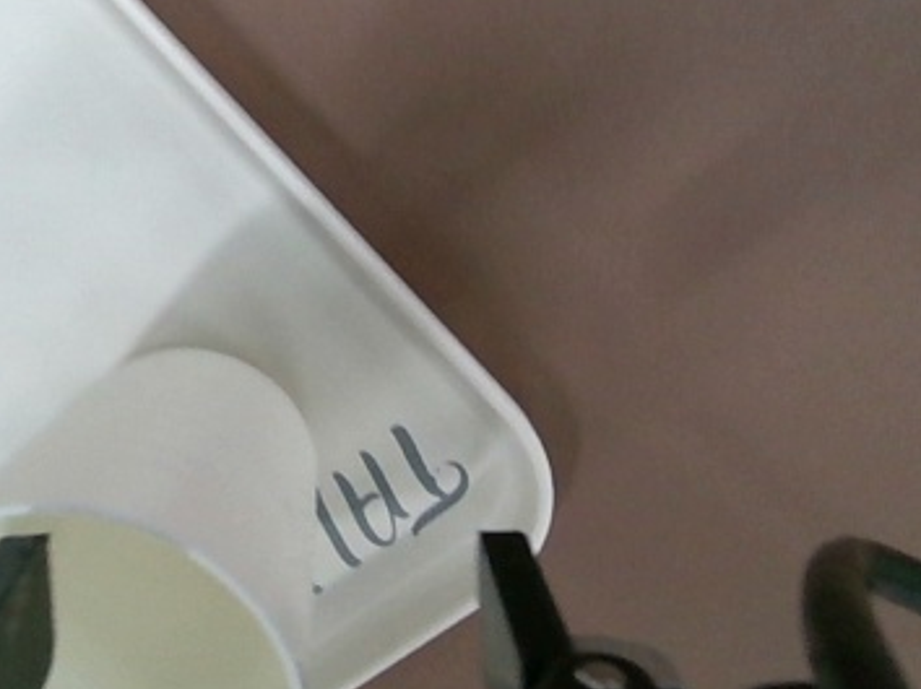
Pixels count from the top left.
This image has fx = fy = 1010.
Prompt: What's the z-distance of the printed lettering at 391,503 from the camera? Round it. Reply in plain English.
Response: It's about 24 centimetres away.

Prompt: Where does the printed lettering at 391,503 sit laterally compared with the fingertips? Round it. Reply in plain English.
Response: 3 centimetres right, approximately.

